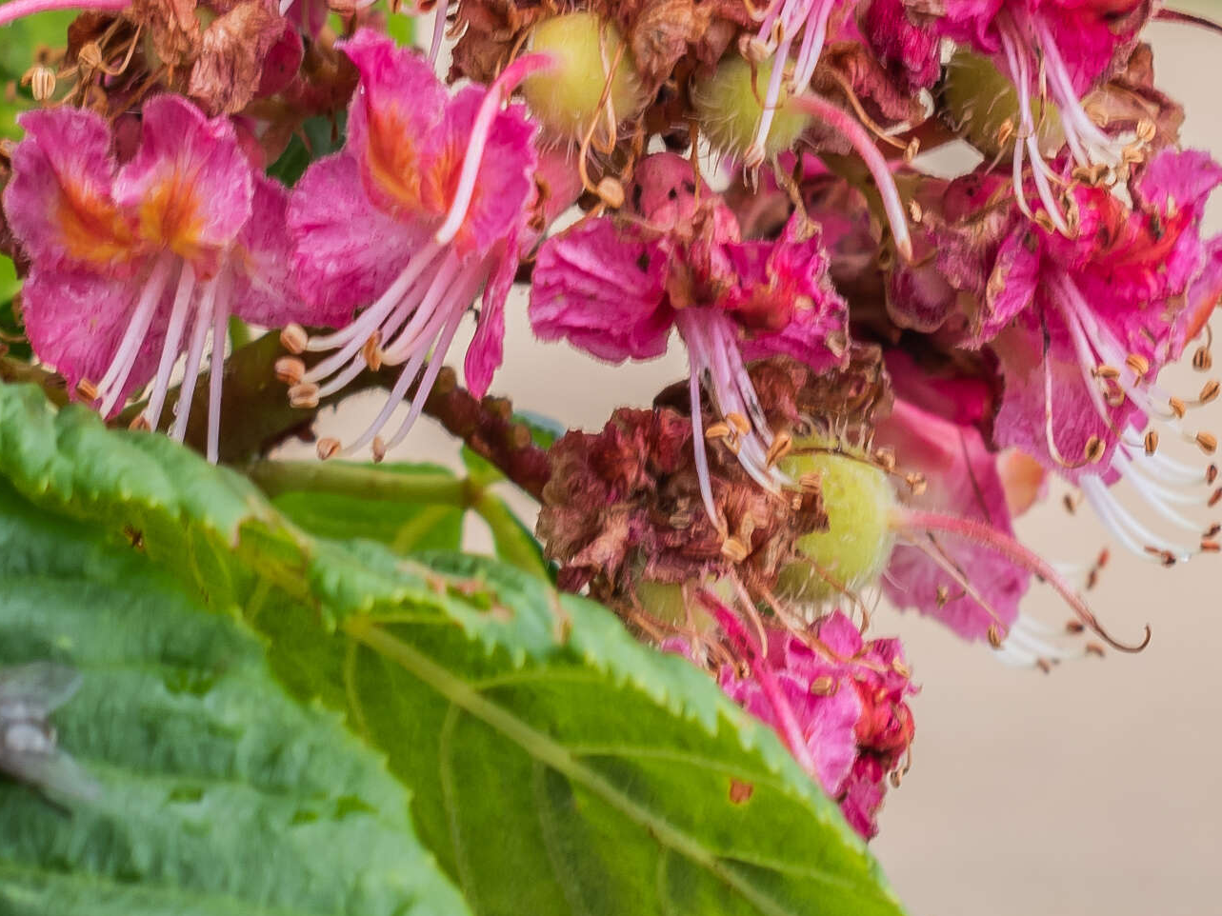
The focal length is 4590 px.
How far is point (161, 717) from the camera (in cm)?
23.3
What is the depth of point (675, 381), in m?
0.26
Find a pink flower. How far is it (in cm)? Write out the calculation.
Location: (1111, 341)
Edge pixels: (1102, 525), (1149, 160)
Apparent span = sqrt((1149 - 1102)**2 + (525 - 160)**2) = 368 px
Actual span ~ 2.1 cm
Depth = focal length * actual span / apparent span = 4590 * 2.1 / 368 = 26.2 cm
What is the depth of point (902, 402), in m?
0.27
